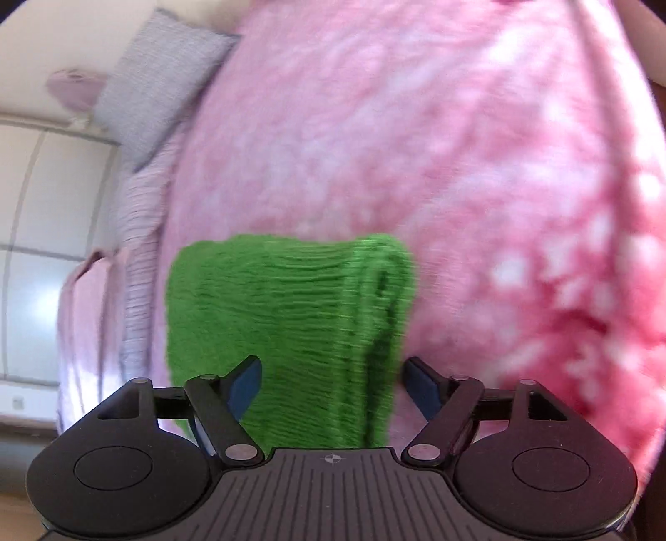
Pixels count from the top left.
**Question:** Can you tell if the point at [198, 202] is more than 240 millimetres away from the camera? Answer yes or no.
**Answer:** yes

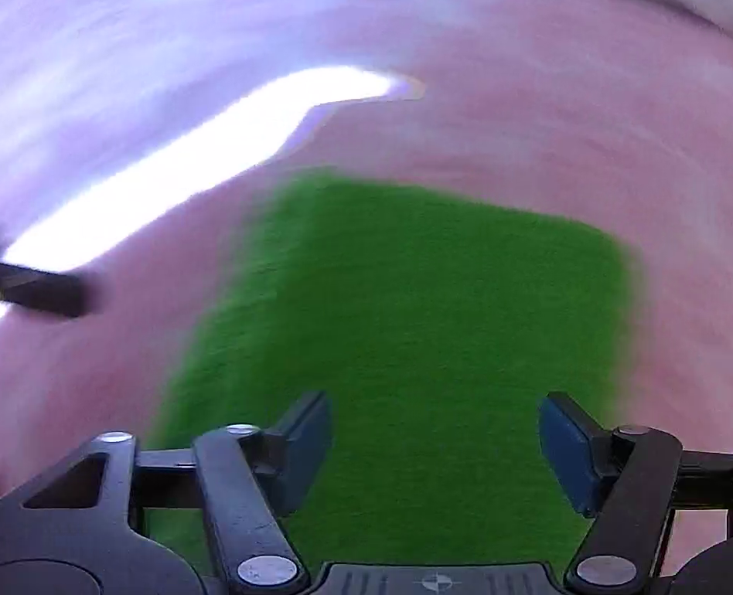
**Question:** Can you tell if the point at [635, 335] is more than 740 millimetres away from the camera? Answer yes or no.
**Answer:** no

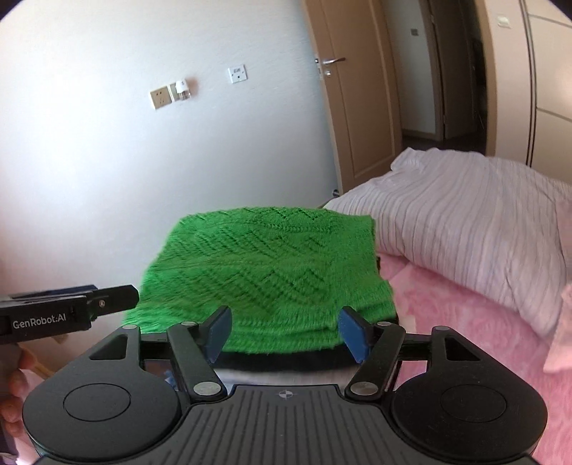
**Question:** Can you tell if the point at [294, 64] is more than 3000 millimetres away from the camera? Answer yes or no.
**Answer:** no

